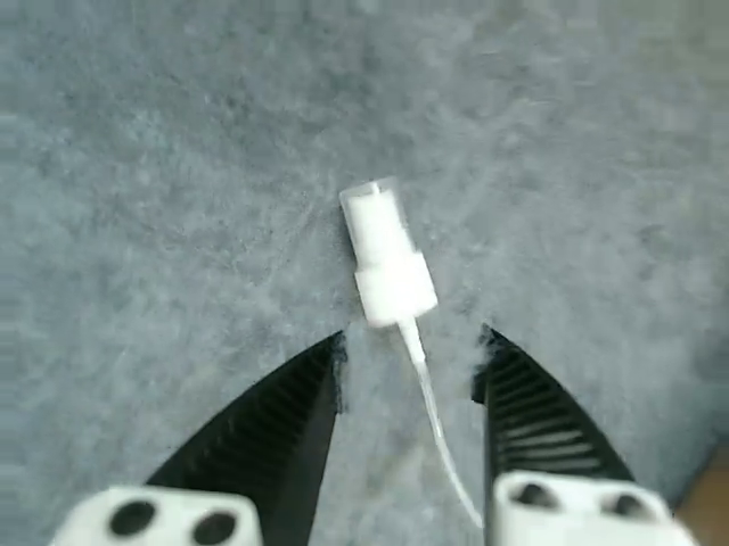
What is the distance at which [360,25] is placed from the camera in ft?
0.507

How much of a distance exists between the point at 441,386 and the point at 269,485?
99mm

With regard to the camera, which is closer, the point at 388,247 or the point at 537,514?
the point at 537,514

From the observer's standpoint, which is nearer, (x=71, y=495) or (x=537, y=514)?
(x=537, y=514)

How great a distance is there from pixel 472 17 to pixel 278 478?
13.9 cm

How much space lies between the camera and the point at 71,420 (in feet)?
0.570

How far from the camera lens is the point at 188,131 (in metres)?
0.158

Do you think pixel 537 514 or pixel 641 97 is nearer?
pixel 537 514

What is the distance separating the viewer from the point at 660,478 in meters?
0.186

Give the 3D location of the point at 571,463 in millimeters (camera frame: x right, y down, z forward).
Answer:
(34, 31, 85)

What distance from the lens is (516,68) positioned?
0.519ft

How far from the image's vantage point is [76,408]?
6.81 inches

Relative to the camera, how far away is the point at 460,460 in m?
0.182

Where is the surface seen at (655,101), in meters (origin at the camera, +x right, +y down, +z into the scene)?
(0.091, -0.054, 0.162)

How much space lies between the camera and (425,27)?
155 millimetres

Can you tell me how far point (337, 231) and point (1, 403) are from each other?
0.414 ft

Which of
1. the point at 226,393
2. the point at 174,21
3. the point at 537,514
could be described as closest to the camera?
the point at 537,514

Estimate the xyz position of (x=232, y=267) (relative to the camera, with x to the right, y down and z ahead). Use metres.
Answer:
(-0.042, -0.002, 0.166)

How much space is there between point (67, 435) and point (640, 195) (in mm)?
206

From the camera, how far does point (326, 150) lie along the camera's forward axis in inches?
6.31

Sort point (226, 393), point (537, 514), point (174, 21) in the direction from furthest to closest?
point (226, 393) → point (174, 21) → point (537, 514)

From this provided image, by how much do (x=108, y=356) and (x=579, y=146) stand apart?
0.166 m

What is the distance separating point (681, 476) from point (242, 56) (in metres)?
0.208
